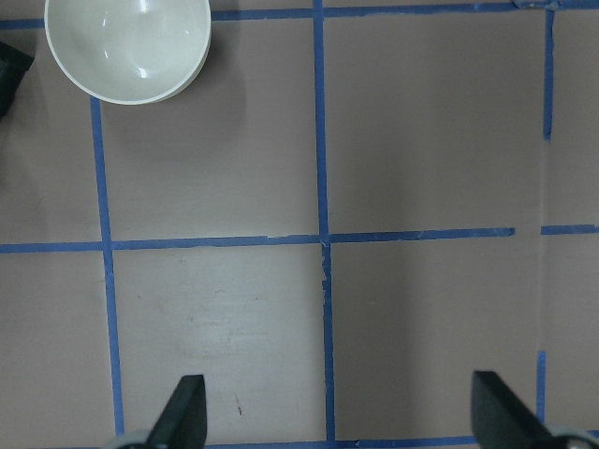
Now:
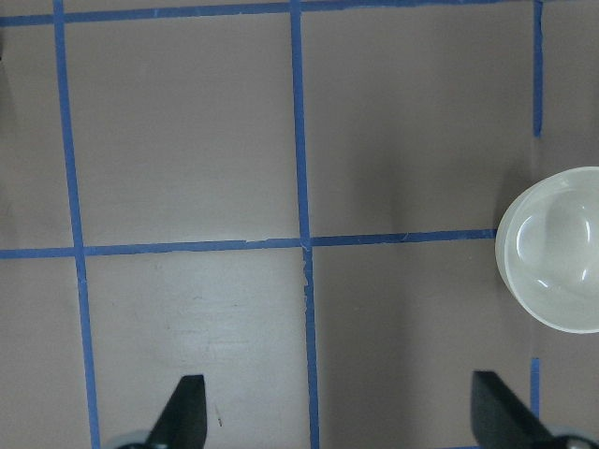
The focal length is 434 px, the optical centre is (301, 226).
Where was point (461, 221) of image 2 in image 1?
[474, 220]
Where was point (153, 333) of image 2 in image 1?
[177, 324]
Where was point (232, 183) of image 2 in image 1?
[255, 182]
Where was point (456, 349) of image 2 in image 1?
[466, 342]
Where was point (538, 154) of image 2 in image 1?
[548, 157]
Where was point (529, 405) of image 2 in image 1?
[534, 400]
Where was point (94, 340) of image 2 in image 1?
[119, 331]
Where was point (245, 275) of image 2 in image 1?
[266, 270]
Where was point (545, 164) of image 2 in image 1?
[554, 166]
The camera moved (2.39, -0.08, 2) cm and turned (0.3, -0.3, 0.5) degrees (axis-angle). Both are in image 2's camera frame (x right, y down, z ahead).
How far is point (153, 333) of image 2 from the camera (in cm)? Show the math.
Match in image 1: (177, 324)
Lens distortion: small
With the camera's turn undone = (177, 324) rotated by (-0.3, 0.3, -0.5) degrees = (180, 327)
Parallax in x = 180 - 153 = 27 px
Pixels from centre = 180 - 301 = -121 px
Depth = (focal length × move right - pixels from centre × move ahead) / parallax = (434 × 2.39 - (-121) × 2) / 27 = (1037.26 - (-242)) / 27 = 1279.26 / 27 = 47.4 cm
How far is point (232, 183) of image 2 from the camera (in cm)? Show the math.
Match in image 1: (255, 182)
Lens distortion: small
With the camera's turn undone = (255, 182) rotated by (-0.3, 0.3, -0.5) degrees = (257, 185)
Parallax in x = 257 - 232 = 25 px
Pixels from centre = 257 - 301 = -44 px
Depth = (focal length × move right - pixels from centre × move ahead) / parallax = (434 × 2.39 - (-44) × 2) / 25 = (1037.26 - (-88)) / 25 = 1125.26 / 25 = 45.0 cm
